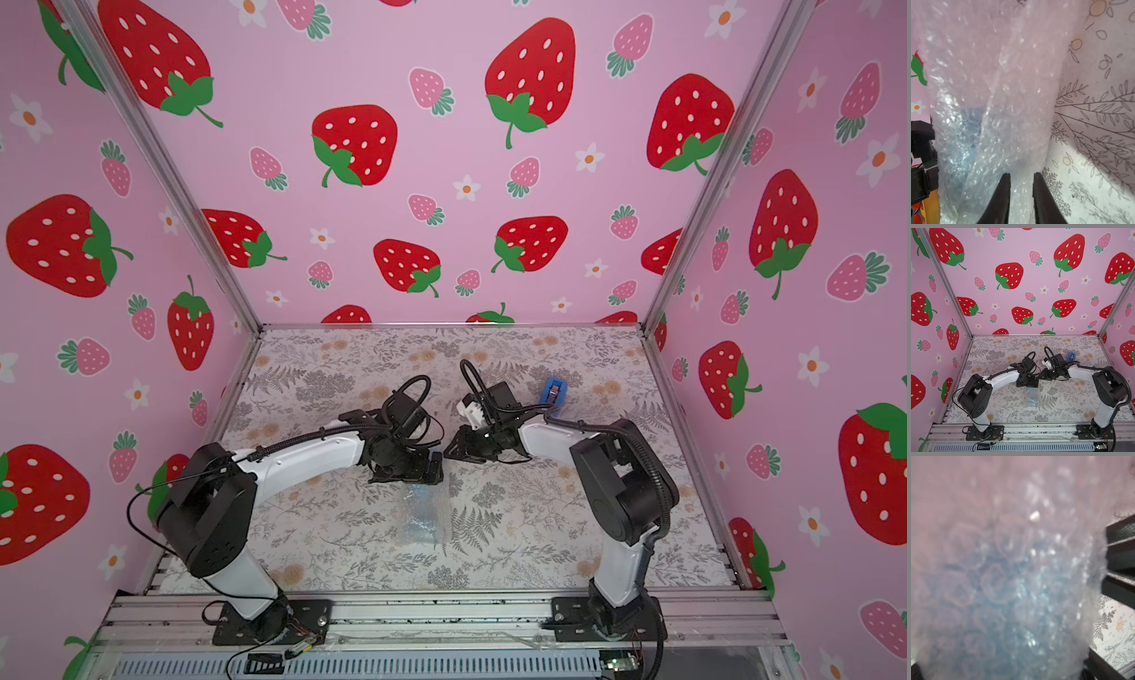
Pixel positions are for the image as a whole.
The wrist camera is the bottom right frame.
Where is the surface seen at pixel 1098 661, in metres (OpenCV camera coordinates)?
(0.041, 0.048, 0.070)

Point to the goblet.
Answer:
(1003,611)

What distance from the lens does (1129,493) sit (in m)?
0.158

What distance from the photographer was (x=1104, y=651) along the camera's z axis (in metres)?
0.229

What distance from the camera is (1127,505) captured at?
0.161m

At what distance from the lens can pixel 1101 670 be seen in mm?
66

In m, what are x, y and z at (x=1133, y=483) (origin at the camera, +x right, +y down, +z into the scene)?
(0.126, -0.091, 0.156)

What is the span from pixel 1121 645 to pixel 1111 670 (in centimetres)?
24.0

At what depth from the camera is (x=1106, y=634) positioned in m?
0.218

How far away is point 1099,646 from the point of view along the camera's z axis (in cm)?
21.9

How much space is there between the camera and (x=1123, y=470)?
0.482ft

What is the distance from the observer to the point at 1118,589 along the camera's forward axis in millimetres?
81
